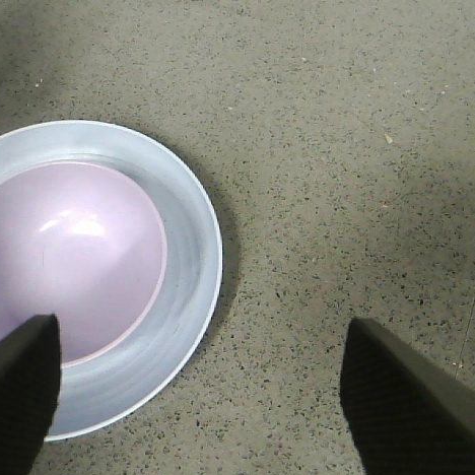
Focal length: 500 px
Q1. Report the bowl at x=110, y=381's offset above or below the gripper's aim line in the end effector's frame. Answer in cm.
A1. down: 13.3

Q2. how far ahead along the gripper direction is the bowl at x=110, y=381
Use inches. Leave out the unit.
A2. 6.2

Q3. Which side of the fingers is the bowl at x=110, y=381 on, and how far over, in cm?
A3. left: 6.0

